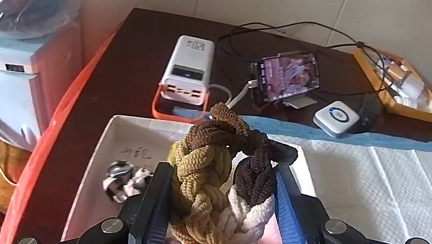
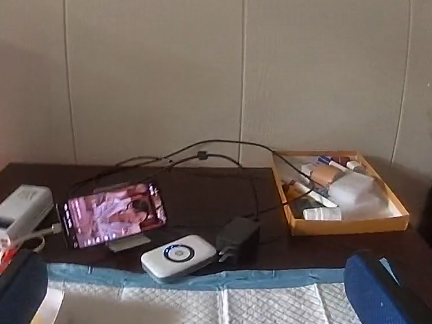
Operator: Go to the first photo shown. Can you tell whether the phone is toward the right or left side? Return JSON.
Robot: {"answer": "right"}
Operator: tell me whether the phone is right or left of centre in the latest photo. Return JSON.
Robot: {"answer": "left"}
